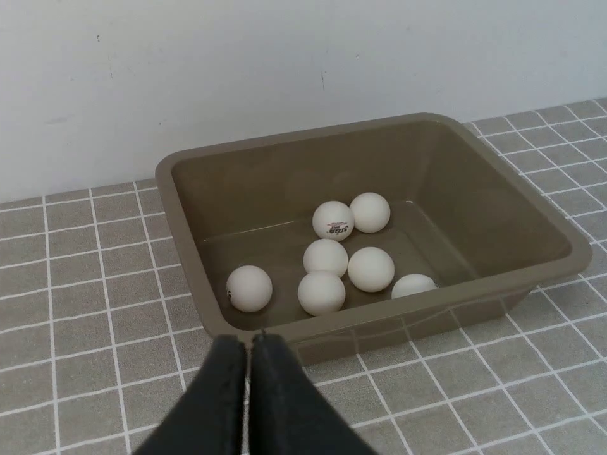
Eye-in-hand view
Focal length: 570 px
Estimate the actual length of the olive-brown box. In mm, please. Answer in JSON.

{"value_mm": 299}

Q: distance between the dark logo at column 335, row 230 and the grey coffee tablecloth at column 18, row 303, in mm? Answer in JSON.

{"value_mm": 295}

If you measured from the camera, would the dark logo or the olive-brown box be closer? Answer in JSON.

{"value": "olive-brown box"}

